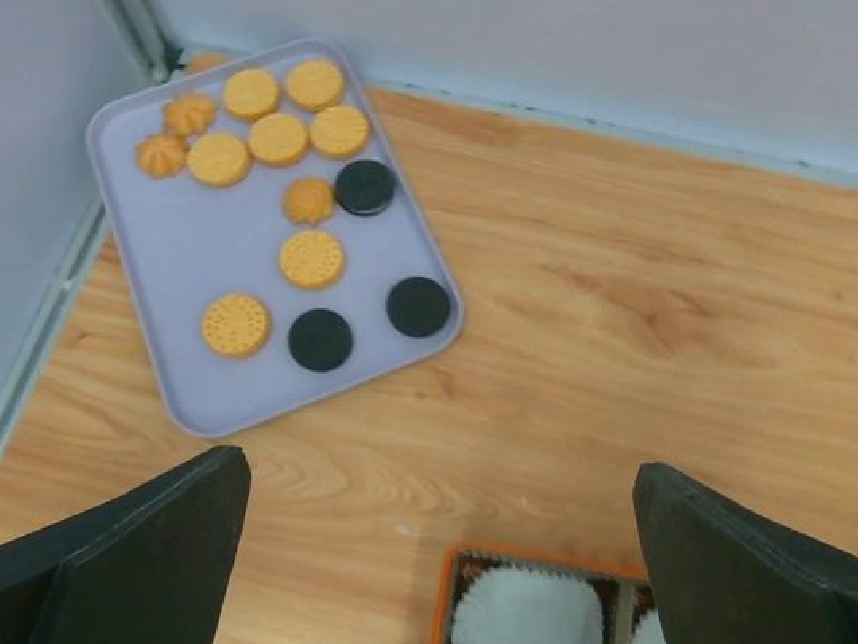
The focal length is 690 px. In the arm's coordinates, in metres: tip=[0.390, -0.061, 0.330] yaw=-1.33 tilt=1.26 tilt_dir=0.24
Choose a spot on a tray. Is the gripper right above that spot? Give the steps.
Tray: at (204, 234)
Where the gripper would land: (437, 591)
Error right in the picture ≈ -0.184 m
Error up in the picture ≈ 0.264 m
Picture right, in the arm's axes = (cos(yaw), sin(yaw)) = (cos(-1.33), sin(-1.33)) = (0.238, -0.971)
Picture up, in the arm's axes = (-sin(yaw), cos(yaw)) = (0.971, 0.238)
Move = error right · picture right + error up · picture up = -0.184 · (0.238, -0.971) + 0.264 · (0.971, 0.238) = (0.213, 0.241) m
Target = tip + move = (0.390, -0.061) + (0.213, 0.241) = (0.603, 0.180) m
Distance to move = √(0.213² + 0.241²) = 0.322 m
Lined up (within 0.02 m)? 0.322 ≥ 0.02, so no
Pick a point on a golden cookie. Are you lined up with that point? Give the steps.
Golden cookie: at (235, 322)
Where the gripper would land: (437, 591)
Error right in the picture ≈ -0.147 m
Error up in the picture ≈ 0.184 m
Picture right, in the arm's axes = (cos(yaw), sin(yaw)) = (cos(-1.33), sin(-1.33)) = (0.238, -0.971)
Picture up, in the arm's axes = (-sin(yaw), cos(yaw)) = (0.971, 0.238)
Move = error right · picture right + error up · picture up = -0.147 · (0.238, -0.971) + 0.184 · (0.971, 0.238) = (0.144, 0.187) m
Target = tip + move = (0.390, -0.061) + (0.144, 0.187) = (0.534, 0.126) m
Distance to move = √(0.144² + 0.187²) = 0.236 m
Lined up (within 0.02 m)? 0.236 ≥ 0.02, so no
